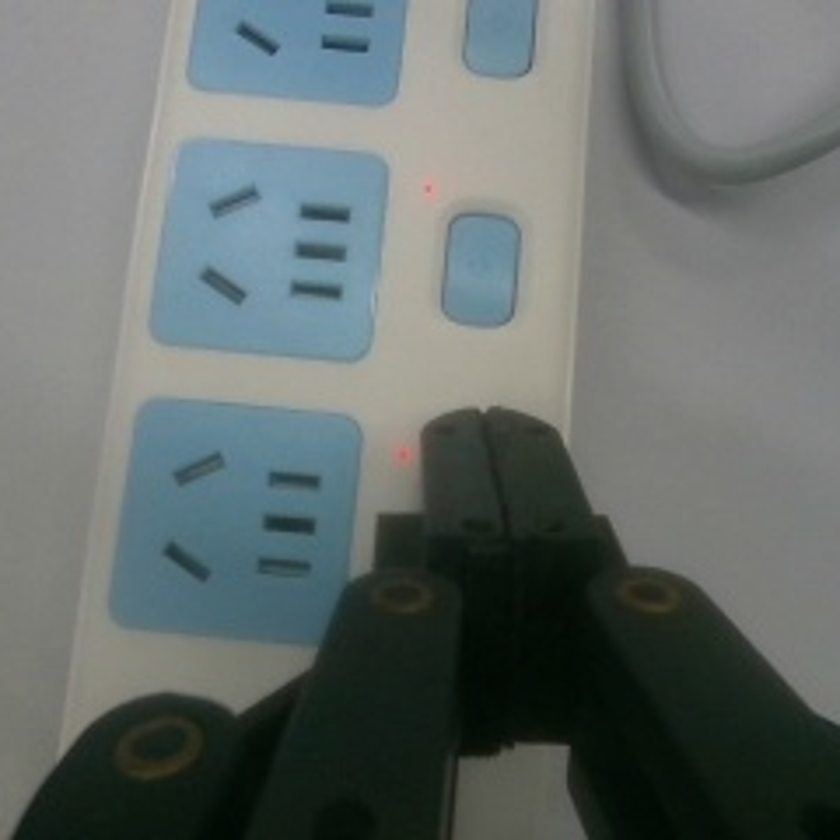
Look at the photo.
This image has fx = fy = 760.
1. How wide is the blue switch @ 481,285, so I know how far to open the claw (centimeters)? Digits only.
1.1
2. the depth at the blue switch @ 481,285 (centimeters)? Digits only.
11.9
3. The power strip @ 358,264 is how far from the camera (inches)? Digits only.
4.7
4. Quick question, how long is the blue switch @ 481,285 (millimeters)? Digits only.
18
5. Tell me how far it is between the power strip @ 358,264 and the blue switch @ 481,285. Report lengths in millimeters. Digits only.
19
